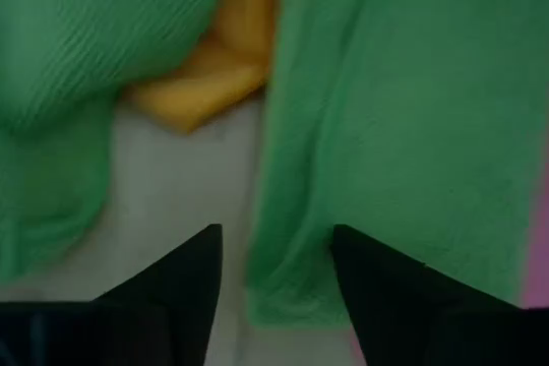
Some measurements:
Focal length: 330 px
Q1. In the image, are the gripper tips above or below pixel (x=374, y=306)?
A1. above

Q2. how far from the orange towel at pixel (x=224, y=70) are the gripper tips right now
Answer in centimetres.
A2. roughly 6.7 cm

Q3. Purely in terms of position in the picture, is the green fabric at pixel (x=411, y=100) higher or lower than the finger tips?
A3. higher

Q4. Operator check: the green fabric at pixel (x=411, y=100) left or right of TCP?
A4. right

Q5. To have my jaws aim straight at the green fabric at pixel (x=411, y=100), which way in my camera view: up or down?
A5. up

